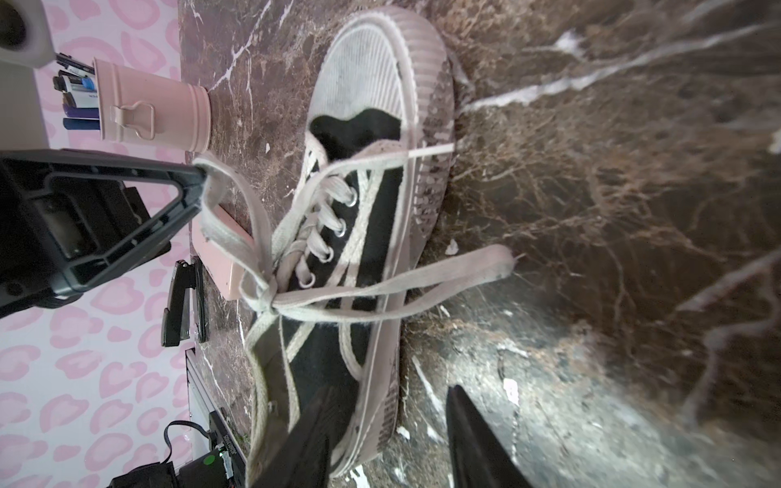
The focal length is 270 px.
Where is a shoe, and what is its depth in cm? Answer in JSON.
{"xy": [332, 273], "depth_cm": 13.1}
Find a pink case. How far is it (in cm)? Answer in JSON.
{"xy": [226, 271], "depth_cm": 30.9}
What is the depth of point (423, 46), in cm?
11.5
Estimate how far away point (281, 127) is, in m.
0.260
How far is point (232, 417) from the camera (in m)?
0.437
